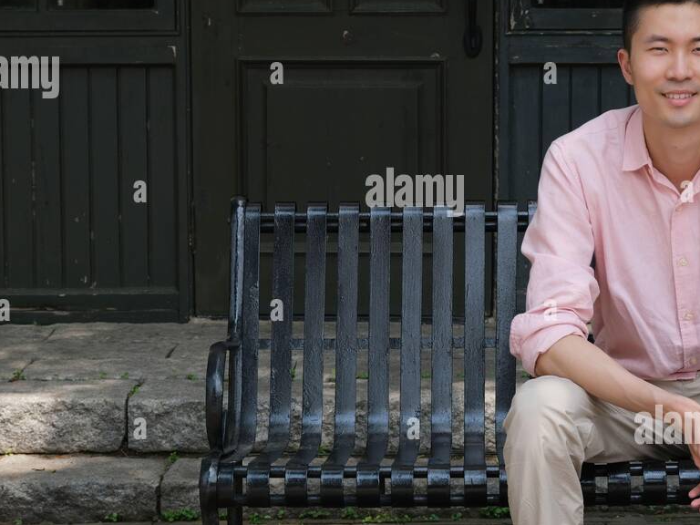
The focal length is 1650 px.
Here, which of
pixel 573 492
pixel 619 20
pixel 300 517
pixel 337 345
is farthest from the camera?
pixel 619 20

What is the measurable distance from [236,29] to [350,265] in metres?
2.58

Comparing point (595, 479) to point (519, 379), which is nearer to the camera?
point (595, 479)

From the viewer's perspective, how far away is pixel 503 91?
22.4ft

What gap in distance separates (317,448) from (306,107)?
2.85 metres

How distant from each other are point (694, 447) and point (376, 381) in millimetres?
1064

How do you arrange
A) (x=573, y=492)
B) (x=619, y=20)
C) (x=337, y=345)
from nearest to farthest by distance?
(x=573, y=492)
(x=337, y=345)
(x=619, y=20)

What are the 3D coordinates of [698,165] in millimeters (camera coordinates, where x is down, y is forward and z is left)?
(-233, 3938, -838)

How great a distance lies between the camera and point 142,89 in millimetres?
6864

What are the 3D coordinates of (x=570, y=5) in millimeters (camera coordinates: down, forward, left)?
(-1063, 6793, -911)

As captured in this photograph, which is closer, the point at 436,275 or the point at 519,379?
the point at 436,275

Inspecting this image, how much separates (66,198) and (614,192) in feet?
11.5

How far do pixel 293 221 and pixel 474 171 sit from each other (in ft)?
8.09

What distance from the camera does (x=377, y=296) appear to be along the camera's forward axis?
14.6 feet

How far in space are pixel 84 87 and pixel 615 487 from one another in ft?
12.3

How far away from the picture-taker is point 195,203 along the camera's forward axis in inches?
272

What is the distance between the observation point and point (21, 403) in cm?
561

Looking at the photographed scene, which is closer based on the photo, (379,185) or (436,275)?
(436,275)

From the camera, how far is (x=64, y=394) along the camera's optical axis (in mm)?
5684

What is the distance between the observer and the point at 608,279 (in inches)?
157

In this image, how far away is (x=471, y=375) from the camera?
4.39m

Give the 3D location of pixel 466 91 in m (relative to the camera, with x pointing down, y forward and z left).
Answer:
(-0.71, 6.82, -0.48)

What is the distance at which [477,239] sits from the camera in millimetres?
4412
